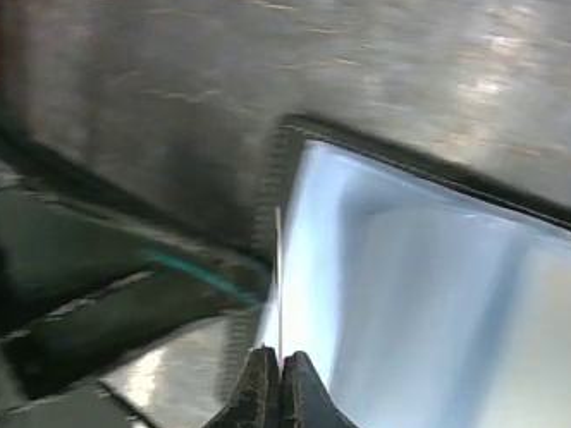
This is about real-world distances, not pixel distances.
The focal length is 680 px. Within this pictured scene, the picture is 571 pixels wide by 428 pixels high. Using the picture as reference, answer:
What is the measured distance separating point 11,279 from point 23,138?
38 mm

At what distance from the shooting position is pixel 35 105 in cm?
26.7

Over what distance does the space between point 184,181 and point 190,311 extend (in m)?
0.051

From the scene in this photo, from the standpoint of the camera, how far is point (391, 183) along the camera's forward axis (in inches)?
7.60

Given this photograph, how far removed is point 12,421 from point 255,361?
21.9cm

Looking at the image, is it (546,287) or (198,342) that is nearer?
(546,287)

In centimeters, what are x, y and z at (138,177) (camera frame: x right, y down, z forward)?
(-5.2, -1.2, 24.3)

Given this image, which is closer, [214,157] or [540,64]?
[540,64]

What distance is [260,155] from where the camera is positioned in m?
0.215

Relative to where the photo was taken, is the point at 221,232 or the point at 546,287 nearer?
the point at 546,287

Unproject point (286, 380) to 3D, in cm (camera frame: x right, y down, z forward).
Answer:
(0.0, 3.1, 12.2)

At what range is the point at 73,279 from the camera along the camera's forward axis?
0.613 feet

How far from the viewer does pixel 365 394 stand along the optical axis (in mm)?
204

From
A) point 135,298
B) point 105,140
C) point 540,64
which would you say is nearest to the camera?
point 540,64

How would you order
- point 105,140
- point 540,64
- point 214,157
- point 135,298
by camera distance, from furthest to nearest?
1. point 105,140
2. point 214,157
3. point 135,298
4. point 540,64

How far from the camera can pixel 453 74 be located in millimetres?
180

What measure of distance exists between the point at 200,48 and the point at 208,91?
1.4 cm

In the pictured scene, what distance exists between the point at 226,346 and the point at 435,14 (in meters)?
0.126

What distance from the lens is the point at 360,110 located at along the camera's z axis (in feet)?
0.642

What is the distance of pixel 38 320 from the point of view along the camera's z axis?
18.0 centimetres

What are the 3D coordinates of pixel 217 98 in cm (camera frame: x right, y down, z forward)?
(-2.2, -3.6, 22.1)

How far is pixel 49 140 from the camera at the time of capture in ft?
0.872

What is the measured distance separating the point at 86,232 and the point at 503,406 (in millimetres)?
124
